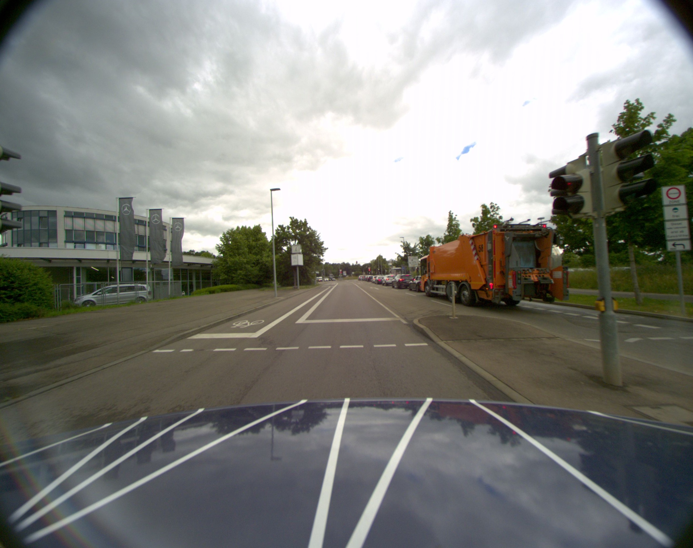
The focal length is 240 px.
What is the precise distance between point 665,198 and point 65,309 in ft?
87.7

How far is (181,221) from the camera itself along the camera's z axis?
2252 cm

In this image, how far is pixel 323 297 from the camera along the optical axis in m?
19.2

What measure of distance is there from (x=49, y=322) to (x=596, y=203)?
721 inches

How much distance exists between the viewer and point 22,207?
3209 centimetres

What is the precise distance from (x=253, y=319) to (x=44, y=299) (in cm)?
1172

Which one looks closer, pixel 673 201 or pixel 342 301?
pixel 673 201

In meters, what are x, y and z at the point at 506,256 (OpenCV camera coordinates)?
(5.89, -0.74, 9.04)

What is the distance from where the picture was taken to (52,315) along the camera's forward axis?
12188mm

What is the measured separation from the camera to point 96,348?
239 inches

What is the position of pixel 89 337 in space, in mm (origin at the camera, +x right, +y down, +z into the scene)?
(-7864, 1833, 7409)

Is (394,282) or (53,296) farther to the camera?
(394,282)

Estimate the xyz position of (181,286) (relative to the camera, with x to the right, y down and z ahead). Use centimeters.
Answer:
(-1591, 94, 2335)

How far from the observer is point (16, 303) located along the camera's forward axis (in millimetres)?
11339

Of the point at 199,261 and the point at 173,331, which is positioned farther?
the point at 199,261

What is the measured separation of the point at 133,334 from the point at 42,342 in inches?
93.0

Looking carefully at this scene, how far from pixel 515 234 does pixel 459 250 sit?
2.63 meters

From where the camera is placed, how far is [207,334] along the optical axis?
7461 millimetres

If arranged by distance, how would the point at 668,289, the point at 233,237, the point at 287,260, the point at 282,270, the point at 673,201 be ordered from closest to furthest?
the point at 673,201, the point at 668,289, the point at 287,260, the point at 233,237, the point at 282,270

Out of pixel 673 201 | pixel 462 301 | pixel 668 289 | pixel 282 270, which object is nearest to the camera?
pixel 673 201

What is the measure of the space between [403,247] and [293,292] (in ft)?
74.5

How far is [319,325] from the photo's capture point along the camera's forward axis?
8.37m

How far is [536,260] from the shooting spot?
9435 mm
